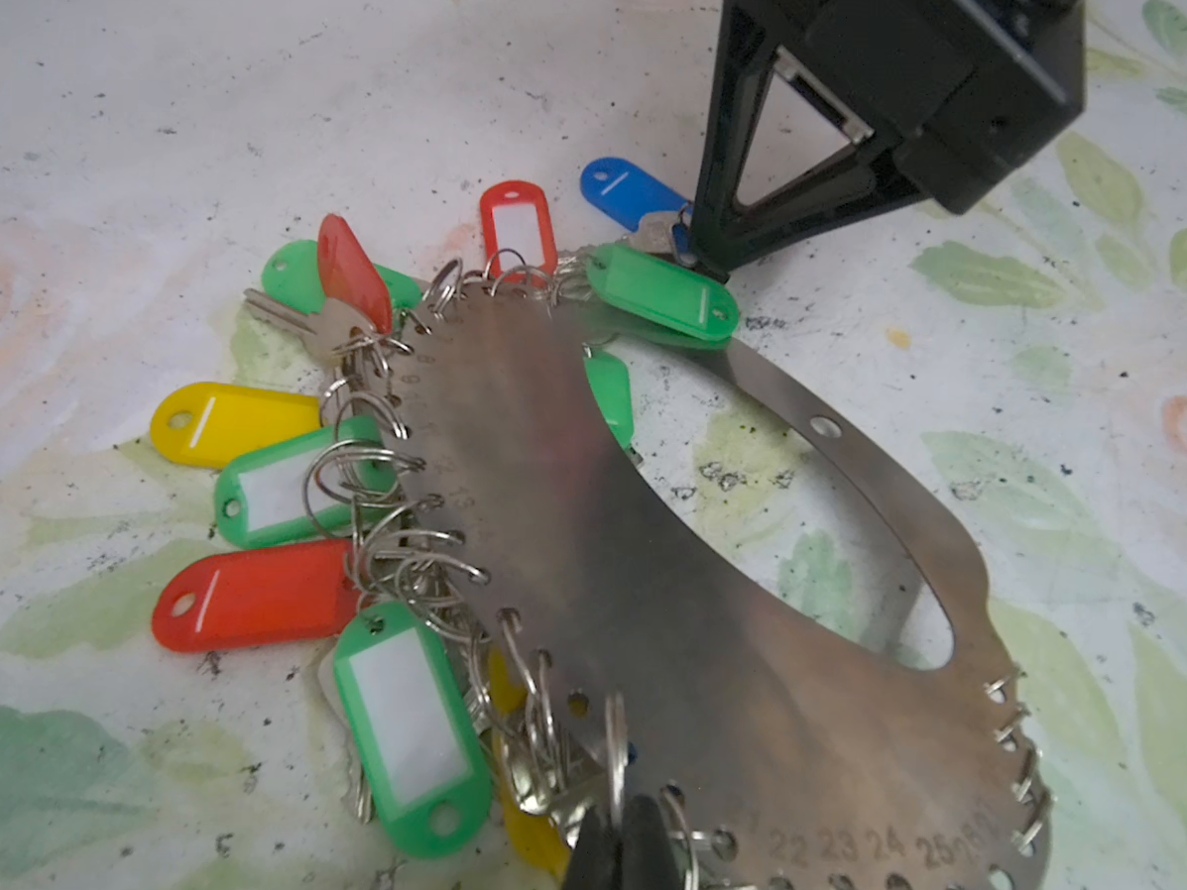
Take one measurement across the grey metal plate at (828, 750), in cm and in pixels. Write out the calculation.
Physical span ≈ 16.5 cm
Edges: (447, 316), (1034, 889)
Span in pixels = sqrt((1034 - 447)^2 + (889 - 316)^2) = 820 px
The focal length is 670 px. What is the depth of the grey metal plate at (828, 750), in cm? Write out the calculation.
Depth = focal length * physical span / span in pixels = 670 * 16.5 / 820 = 13.5 cm
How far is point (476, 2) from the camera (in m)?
0.28
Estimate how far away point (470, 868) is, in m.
0.13
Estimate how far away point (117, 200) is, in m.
0.21
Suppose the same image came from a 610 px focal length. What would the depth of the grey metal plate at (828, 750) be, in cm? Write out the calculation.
Depth = focal length * physical span / span in pixels = 610 * 16.5 / 820 = 12.3 cm
